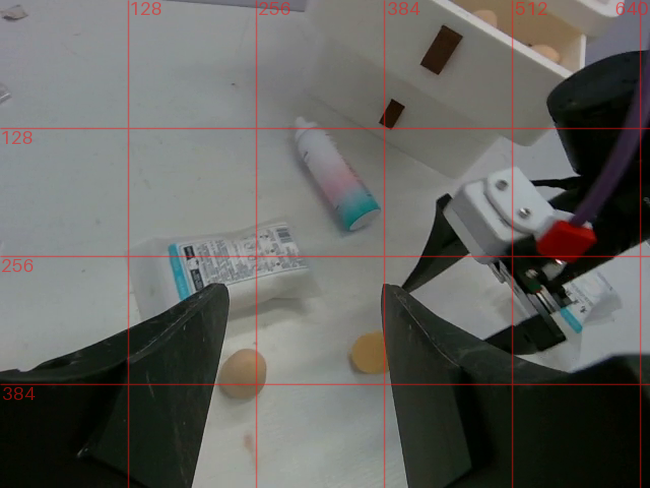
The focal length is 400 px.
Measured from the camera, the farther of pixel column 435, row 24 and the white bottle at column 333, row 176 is the white bottle at column 333, row 176.
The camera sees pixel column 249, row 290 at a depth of 350 millimeters.
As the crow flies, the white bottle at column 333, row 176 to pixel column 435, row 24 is 180 millimeters.
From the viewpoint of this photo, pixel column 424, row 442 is 89 millimeters away.
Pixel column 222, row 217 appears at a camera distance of 429 millimeters.
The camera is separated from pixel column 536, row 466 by 49 millimeters.
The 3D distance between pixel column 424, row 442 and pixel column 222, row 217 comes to 371 millimeters.
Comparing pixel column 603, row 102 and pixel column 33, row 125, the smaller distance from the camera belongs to pixel column 603, row 102.
